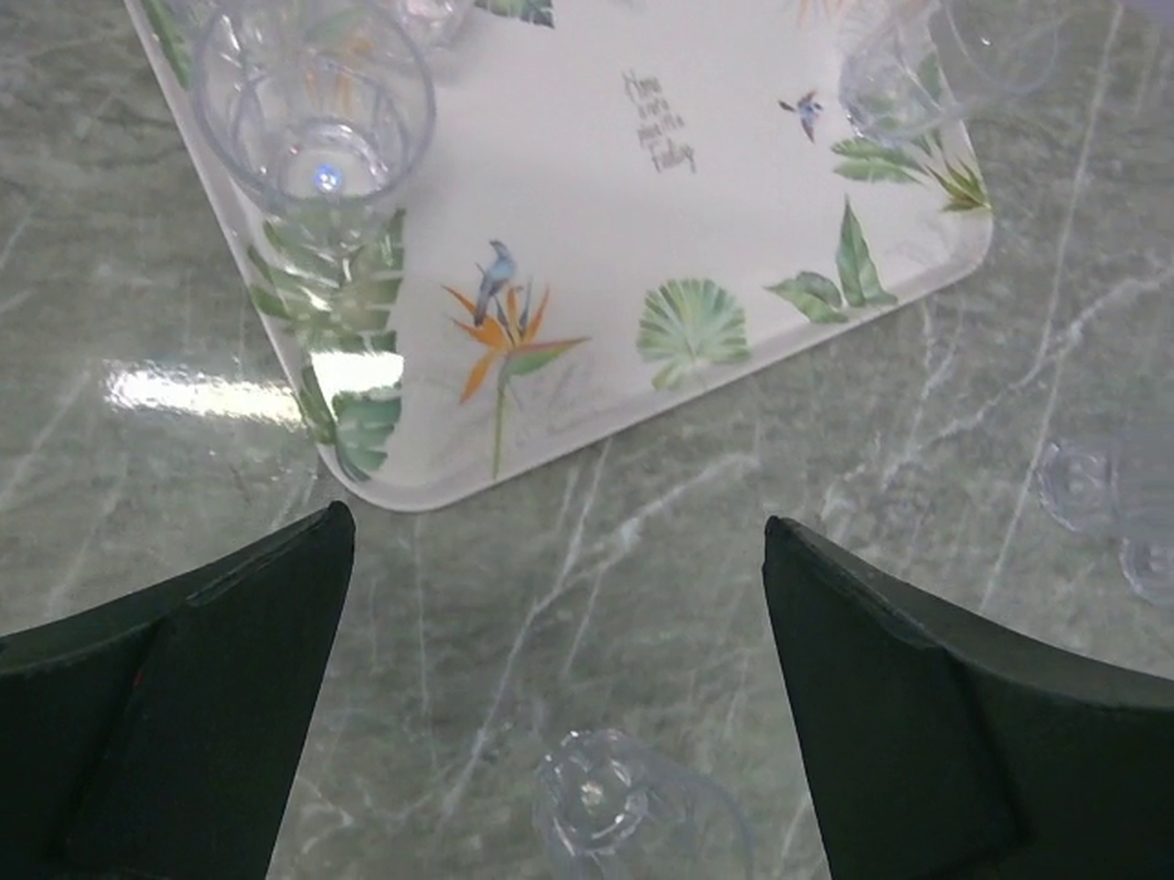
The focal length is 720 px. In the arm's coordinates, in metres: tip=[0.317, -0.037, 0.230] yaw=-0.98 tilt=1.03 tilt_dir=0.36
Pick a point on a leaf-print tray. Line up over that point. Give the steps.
Leaf-print tray: pixel (650, 211)
Spot straight below the gripper: (414, 524)
Offset right in the picture ≈ 0.119 m
Offset up in the picture ≈ 0.173 m
Picture right, in the arm's axes = (cos(yaw), sin(yaw)) = (cos(-0.98), sin(-0.98)) = (0.557, -0.830)
Picture up, in the arm's axes = (-sin(yaw), cos(yaw)) = (0.830, 0.557)
Move = offset right · picture right + offset up · picture up = 0.119 · (0.557, -0.830) + 0.173 · (0.830, 0.557) = (0.210, -0.002) m
Goal = tip + move = (0.317, -0.037) + (0.210, -0.002) = (0.527, -0.039) m
Length of the move = √(0.210² + (-0.002)²) = 0.210 m
Lined up to begin with (within 0.02 m)? 0.210 ≥ 0.02, so no
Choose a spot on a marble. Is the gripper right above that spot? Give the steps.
Marble: pixel (584, 594)
Spot straight below the gripper: (414, 524)
Offset right in the picture ≈ 0.089 m
Offset up in the picture ≈ -0.036 m
Picture right, in the arm's axes = (cos(yaw), sin(yaw)) = (cos(-0.98), sin(-0.98)) = (0.557, -0.830)
Picture up, in the arm's axes = (-sin(yaw), cos(yaw)) = (0.830, 0.557)
Move = offset right · picture right + offset up · picture up = 0.089 · (0.557, -0.830) + (-0.036) · (0.830, 0.557) = (0.020, -0.094) m
Goal = tip + move = (0.317, -0.037) + (0.020, -0.094) = (0.337, -0.131) m
Length of the move = √(0.020² + (-0.094)²) = 0.096 m
Lined up (within 0.02 m)? 0.096 ≥ 0.02, so no
